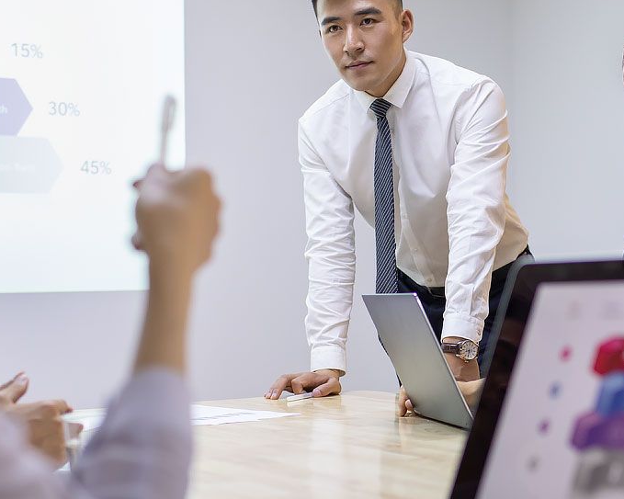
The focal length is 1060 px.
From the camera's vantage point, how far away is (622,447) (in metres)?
0.74

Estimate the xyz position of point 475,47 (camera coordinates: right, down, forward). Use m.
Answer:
(0.66, -0.82, 4.30)

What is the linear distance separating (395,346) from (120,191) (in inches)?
67.9

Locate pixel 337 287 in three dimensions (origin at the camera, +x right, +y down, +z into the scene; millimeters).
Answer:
(68, 99, 2763)

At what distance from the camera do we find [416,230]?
2.98 metres

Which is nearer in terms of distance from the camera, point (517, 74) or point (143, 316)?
point (143, 316)

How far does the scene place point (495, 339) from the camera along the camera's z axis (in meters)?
0.92

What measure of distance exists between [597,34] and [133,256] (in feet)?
6.23

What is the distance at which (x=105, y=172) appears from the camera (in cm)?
346

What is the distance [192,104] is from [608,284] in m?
3.02

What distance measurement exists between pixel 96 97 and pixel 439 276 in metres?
1.29

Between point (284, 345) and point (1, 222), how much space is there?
1.08 meters

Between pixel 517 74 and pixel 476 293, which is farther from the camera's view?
pixel 517 74

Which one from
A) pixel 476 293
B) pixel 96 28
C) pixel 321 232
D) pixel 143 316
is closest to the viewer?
pixel 143 316

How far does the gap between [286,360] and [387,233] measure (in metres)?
1.11

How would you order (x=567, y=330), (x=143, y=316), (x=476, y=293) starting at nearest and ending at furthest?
(x=143, y=316), (x=567, y=330), (x=476, y=293)

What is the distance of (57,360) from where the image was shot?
11.3ft

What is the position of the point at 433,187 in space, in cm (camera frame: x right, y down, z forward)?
(34, -17, 293)

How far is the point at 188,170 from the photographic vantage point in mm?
808

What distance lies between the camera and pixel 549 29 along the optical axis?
421 cm

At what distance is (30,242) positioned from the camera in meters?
3.35

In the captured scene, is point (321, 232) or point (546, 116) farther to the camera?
point (546, 116)

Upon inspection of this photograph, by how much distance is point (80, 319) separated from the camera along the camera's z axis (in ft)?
11.4
